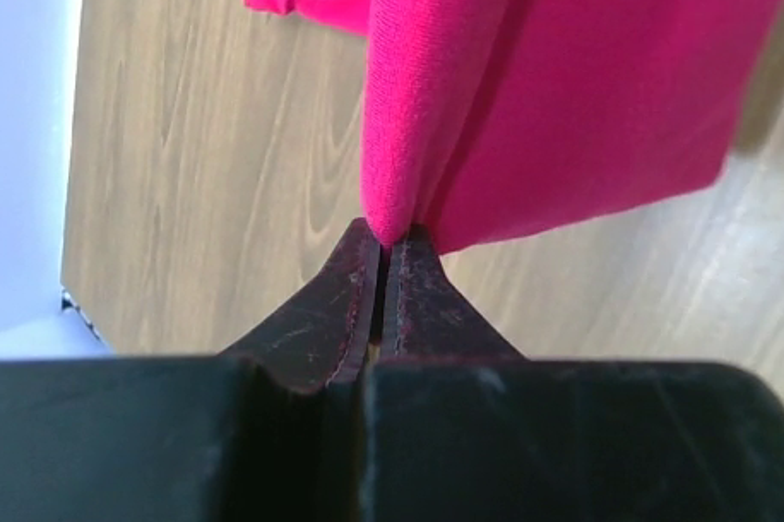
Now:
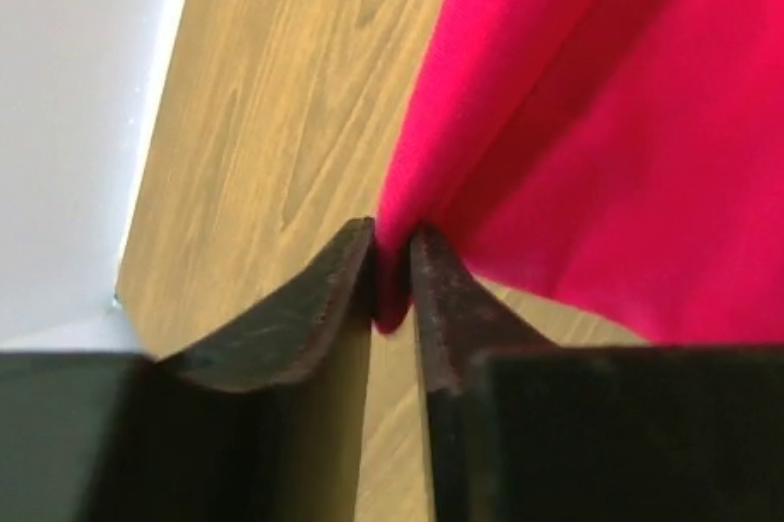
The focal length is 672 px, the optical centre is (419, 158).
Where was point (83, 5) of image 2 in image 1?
[5, 28]
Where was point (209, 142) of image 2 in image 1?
[110, 111]
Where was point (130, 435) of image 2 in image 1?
on the gripper
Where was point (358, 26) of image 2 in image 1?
out of view
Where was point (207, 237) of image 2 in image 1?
[119, 186]
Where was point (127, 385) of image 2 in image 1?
on the gripper
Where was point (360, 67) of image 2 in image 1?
[187, 4]
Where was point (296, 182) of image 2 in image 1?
[166, 104]
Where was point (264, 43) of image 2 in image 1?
[132, 19]
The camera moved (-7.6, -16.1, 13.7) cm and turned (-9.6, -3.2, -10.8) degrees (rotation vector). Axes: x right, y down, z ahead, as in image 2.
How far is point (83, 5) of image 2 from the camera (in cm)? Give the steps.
In image 1: (5, 28)
Lens distortion: small
Corrected for the turn = (5, 28) rotated by (9.6, 3.2, 10.8) degrees = (76, -163)
Disparity in y = -163 − 5 = -168 px
Pixels from centre = -163 − 158 = -321 px
Depth = (focal length × move down − pixels from centre × move ahead) ÷ disparity = (672 × (-16.1) − (-321) × 13.7) ÷ (-168) = (-10819.2 − (-4397.7)) ÷ (-168) = -6421.5 ÷ (-168) = 38.2 cm
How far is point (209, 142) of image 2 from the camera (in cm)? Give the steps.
In image 1: (110, 111)
Lens distortion: small
Corrected for the turn = (110, 111) rotated by (9.6, 3.2, 10.8) degrees = (170, -56)
Disparity in y = -56 − 142 = -198 px
Pixels from centre = -56 − 158 = -214 px
Depth = (focal length × move down − pixels from centre × move ahead) ÷ disparity = (672 × (-16.1) − (-214) × 13.7) ÷ (-198) = (-10819.2 − (-2931.8)) ÷ (-198) = -7887.4 ÷ (-198) = 39.8 cm
